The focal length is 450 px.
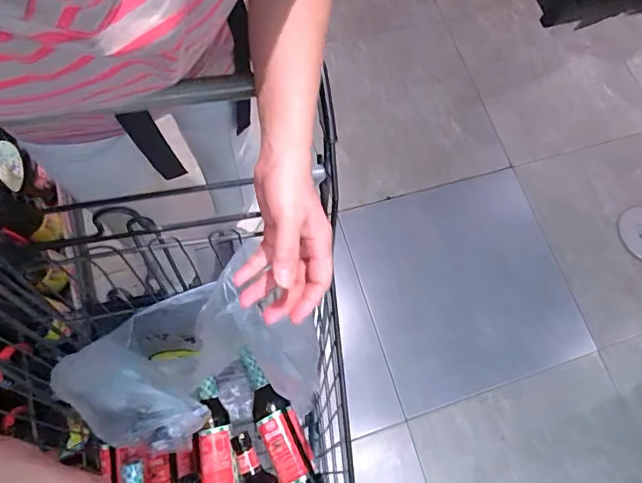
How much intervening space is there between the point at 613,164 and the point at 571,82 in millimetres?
301

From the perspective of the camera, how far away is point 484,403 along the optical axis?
117.8 centimetres

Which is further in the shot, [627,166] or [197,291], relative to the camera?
[627,166]

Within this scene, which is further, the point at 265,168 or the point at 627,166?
the point at 627,166

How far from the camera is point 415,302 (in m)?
1.264

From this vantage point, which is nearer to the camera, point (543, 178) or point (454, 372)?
point (454, 372)

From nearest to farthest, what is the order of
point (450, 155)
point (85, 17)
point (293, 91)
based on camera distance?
point (85, 17) → point (293, 91) → point (450, 155)

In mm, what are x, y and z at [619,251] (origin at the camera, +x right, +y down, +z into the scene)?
(864, 29, 1299)

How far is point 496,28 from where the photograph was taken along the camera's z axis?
1.492 meters

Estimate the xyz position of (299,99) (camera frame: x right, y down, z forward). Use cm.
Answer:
(-1.9, -12.6, 39.9)

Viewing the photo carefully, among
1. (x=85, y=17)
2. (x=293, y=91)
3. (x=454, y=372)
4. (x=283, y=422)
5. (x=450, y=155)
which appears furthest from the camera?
(x=450, y=155)

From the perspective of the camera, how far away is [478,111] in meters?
1.392

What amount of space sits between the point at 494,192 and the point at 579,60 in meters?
0.564

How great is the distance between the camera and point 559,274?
1.285 m

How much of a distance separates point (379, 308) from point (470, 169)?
51.3 cm

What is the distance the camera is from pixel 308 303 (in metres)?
0.413

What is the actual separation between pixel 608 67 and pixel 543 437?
1183 millimetres

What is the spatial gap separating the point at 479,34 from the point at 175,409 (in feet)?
4.818

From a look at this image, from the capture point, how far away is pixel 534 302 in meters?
1.266

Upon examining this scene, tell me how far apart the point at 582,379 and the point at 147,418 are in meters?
1.117

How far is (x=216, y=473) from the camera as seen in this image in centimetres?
70.5

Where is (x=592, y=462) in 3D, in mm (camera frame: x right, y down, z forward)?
(681, 551, 1142)

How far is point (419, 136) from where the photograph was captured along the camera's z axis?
1358mm
